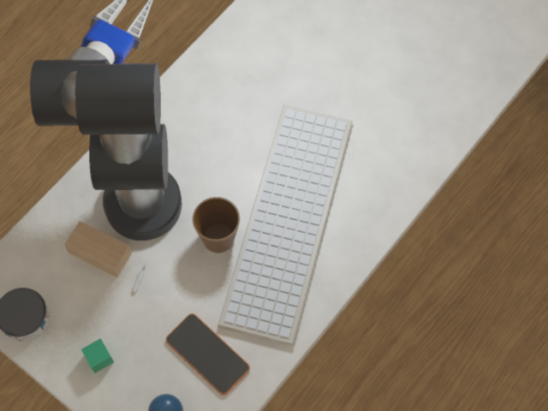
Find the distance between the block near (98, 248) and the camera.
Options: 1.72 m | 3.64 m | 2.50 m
1.72 m
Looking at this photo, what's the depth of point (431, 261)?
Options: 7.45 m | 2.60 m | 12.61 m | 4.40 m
2.60 m
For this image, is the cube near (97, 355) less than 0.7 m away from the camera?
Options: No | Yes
No
